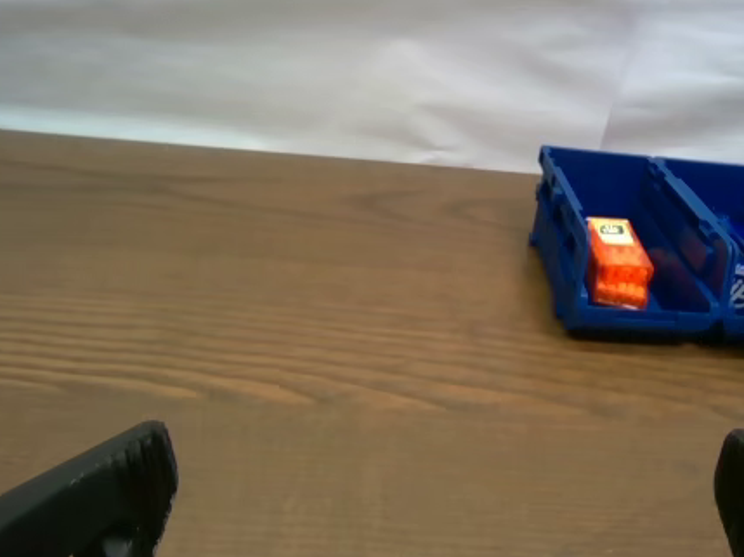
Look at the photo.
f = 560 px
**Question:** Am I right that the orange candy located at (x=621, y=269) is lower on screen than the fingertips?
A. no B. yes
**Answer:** A

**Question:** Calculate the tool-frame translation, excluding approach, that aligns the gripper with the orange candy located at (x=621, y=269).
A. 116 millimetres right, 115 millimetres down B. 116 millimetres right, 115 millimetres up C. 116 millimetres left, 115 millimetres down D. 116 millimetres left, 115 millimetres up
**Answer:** A

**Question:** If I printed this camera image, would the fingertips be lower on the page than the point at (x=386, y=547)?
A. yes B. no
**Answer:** B

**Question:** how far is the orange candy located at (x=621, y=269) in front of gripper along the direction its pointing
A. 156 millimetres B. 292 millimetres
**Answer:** B

